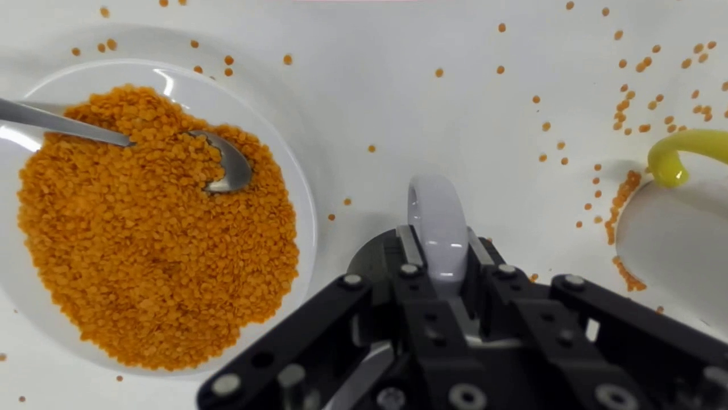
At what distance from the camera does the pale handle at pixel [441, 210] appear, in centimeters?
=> It's about 15.4 centimeters away.
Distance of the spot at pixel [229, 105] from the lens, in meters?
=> Around 0.210 meters.
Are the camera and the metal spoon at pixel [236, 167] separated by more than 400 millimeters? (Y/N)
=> N
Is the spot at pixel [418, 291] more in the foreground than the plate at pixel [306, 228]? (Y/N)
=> Y
